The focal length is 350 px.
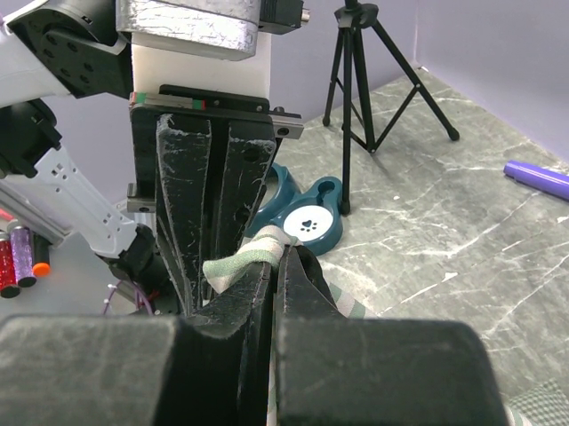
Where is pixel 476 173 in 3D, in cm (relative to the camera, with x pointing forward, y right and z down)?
(62.7, 33.6, -6.8)

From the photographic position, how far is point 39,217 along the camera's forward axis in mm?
809

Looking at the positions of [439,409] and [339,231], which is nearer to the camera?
[439,409]

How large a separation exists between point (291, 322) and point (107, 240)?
57.0cm

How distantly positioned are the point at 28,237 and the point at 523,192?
104.2cm

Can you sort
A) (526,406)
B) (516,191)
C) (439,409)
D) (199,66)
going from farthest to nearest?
(516,191), (526,406), (199,66), (439,409)

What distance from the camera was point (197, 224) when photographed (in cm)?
16.5

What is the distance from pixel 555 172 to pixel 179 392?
0.680 m

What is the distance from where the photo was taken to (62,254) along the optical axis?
817 mm

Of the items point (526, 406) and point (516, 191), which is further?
point (516, 191)

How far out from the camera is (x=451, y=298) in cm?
50.6

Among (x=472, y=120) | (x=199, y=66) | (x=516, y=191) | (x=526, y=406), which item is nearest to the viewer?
(x=199, y=66)

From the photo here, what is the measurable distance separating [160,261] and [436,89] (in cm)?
70.8

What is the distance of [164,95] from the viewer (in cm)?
14.6

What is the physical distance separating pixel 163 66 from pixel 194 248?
0.270ft

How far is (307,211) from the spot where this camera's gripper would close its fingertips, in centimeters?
51.2

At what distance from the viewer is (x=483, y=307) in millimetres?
486

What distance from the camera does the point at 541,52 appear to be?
55.7 cm

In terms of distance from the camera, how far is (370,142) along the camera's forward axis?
0.706m

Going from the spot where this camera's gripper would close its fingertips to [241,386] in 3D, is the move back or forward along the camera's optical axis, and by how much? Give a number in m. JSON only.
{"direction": "back", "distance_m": 0.091}

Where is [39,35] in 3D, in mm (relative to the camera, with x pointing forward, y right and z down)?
(213, -155, -108)

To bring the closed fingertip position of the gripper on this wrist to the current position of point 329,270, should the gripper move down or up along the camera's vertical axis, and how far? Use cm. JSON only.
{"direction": "down", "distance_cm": 8.2}

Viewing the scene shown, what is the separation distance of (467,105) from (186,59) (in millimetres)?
752

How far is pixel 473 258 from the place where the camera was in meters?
0.533

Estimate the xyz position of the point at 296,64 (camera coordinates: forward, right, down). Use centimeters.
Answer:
(79.8, 1.3, -33.6)

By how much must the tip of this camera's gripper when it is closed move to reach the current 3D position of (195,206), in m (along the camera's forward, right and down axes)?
(0.011, -0.039, -0.021)
